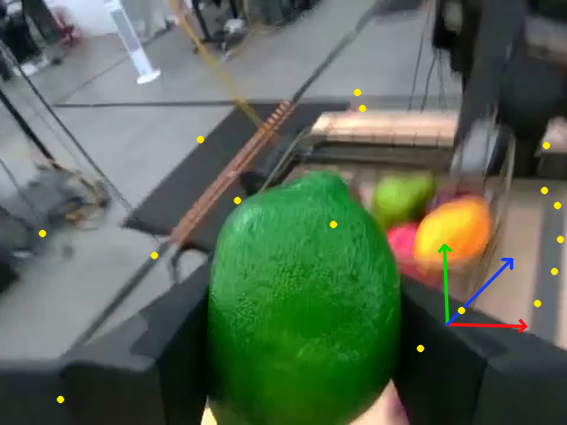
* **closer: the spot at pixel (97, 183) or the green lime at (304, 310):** green lime at (304, 310)
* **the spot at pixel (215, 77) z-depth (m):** 3.9
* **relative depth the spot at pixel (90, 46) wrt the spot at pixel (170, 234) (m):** 3.6
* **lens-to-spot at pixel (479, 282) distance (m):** 0.5
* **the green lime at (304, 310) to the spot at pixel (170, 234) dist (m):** 2.1
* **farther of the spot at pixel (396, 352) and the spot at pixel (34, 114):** spot at pixel (34, 114)
